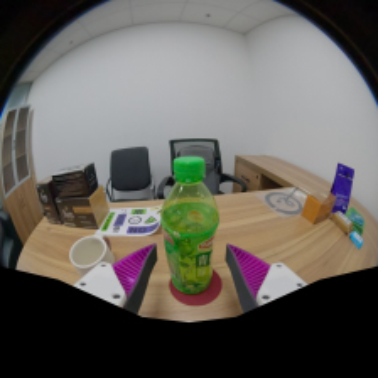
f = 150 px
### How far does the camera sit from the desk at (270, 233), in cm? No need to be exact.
32 centimeters

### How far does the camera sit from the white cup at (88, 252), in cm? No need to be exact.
20 centimeters

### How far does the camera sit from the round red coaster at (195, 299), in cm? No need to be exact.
18 centimeters

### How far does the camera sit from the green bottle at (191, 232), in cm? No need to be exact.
13 centimeters

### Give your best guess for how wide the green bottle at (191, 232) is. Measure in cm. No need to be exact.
5 centimeters

